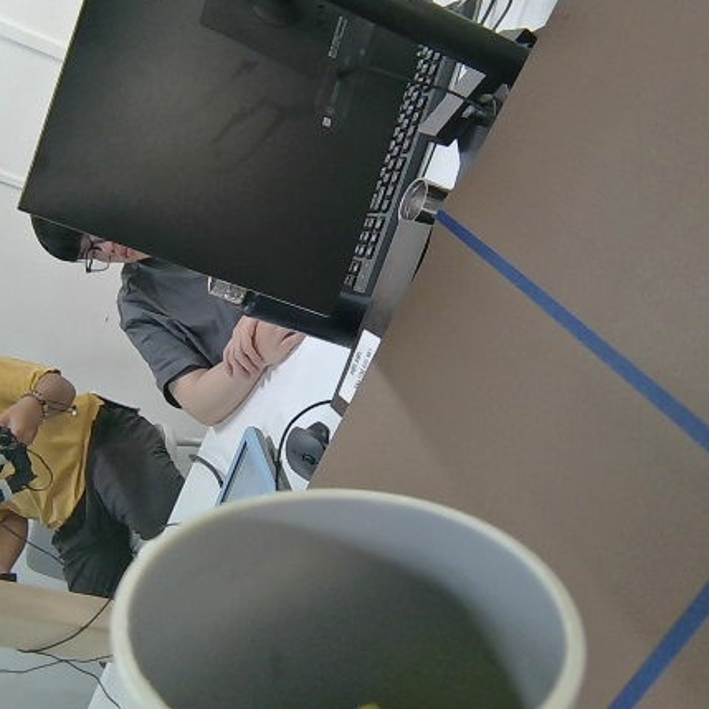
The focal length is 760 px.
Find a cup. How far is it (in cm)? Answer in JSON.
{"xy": [283, 612], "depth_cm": 17.2}
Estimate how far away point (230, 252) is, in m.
0.726
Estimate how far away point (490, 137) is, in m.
0.642
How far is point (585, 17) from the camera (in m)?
0.565
